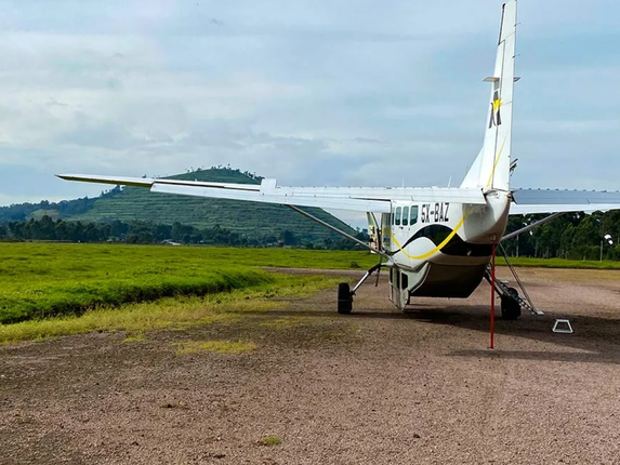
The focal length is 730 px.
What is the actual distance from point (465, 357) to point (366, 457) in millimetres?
6134

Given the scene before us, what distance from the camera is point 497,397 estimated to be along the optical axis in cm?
847

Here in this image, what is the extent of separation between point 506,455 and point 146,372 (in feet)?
17.8

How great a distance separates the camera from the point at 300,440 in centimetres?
645

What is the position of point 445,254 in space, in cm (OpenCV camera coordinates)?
(283, 46, 1531)

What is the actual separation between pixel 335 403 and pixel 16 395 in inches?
144

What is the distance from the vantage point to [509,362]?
11224 mm

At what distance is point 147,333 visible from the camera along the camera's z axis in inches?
562

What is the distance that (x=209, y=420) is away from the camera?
23.5ft

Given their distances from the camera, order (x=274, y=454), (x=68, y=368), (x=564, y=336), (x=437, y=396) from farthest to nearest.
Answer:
(x=564, y=336), (x=68, y=368), (x=437, y=396), (x=274, y=454)

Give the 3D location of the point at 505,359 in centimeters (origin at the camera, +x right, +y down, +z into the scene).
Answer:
(308, 200, 1155)

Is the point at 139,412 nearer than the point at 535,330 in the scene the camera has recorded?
Yes

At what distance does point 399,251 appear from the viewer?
18.1m

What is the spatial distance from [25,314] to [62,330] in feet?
10.5

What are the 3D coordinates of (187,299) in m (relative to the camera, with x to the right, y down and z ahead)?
(-4.05, 2.20, 24.00)

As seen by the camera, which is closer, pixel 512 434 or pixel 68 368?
pixel 512 434

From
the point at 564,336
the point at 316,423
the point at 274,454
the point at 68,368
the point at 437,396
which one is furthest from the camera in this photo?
the point at 564,336

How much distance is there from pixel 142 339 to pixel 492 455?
344 inches

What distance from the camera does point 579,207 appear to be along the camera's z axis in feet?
44.4

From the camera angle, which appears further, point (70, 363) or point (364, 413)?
point (70, 363)

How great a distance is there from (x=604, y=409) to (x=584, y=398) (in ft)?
1.94

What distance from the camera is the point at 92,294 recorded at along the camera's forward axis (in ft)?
68.0

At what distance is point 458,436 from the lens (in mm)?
6662
